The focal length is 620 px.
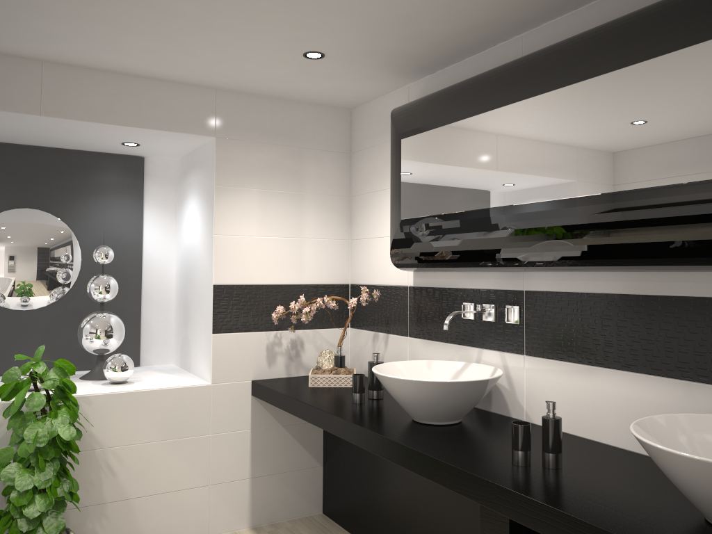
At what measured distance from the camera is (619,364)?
2.24 meters

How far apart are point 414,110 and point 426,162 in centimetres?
31

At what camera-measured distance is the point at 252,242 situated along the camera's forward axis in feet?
11.9

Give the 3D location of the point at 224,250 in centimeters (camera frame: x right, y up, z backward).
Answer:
(-75, -2, -353)

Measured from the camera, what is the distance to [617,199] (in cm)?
198

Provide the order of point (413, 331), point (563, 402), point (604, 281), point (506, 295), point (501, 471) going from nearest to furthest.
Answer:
point (501, 471) < point (604, 281) < point (563, 402) < point (506, 295) < point (413, 331)

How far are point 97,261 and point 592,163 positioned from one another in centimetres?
282

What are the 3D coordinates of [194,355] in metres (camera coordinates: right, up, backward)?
(-0.99, -0.67, -3.76)

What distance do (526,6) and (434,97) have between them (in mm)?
596

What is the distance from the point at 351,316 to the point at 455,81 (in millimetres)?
1413

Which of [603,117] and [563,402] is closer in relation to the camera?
[603,117]

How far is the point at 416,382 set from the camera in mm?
2406

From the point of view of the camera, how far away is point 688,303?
203 centimetres

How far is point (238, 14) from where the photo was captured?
252 cm

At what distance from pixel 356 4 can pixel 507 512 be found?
1.89m

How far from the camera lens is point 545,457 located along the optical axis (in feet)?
6.55

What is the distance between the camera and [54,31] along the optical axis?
2717 millimetres

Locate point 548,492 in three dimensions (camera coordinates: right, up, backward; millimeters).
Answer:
(554, -706, -1769)

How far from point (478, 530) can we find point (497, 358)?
28.5 inches

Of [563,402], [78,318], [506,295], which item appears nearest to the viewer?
[563,402]

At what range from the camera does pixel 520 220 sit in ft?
7.68

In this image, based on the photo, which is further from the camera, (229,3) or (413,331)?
(413,331)

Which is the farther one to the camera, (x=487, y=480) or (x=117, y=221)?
(x=117, y=221)
